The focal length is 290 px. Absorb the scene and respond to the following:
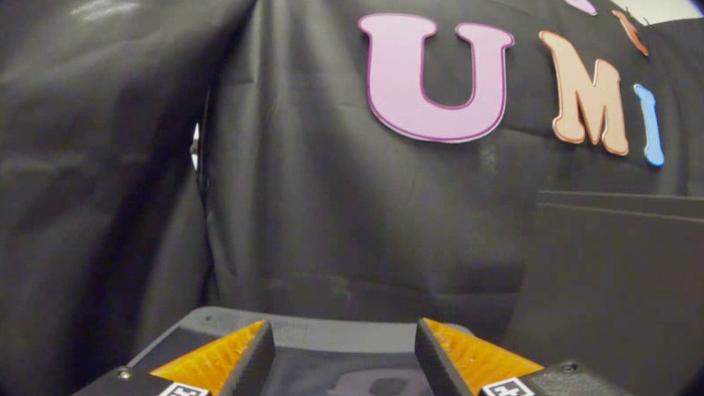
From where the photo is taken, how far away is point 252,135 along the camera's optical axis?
460 mm

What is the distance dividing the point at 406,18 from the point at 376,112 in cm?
24.9

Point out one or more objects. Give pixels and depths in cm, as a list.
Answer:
- black cloth wall [345,229]: 50.8 cm

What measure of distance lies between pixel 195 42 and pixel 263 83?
0.533 ft

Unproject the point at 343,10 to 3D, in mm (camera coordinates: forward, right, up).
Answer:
(480, -18, 447)

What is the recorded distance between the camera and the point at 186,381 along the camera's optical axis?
0.069 meters

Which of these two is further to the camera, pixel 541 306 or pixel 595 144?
pixel 595 144

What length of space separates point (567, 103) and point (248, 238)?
2.300 ft

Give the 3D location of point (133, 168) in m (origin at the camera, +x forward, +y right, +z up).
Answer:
(0.284, -0.271, 0.044)

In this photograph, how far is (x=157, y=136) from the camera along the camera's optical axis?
0.319 metres

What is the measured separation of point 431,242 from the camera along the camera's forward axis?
0.500 metres

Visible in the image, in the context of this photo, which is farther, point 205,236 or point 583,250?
point 205,236

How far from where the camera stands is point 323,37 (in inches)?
19.28

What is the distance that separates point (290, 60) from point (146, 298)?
529 millimetres

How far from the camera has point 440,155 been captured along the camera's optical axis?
1.626 ft

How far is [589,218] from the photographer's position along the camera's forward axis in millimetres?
190

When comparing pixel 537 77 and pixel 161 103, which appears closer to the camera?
pixel 161 103

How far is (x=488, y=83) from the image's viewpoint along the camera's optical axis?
0.469m
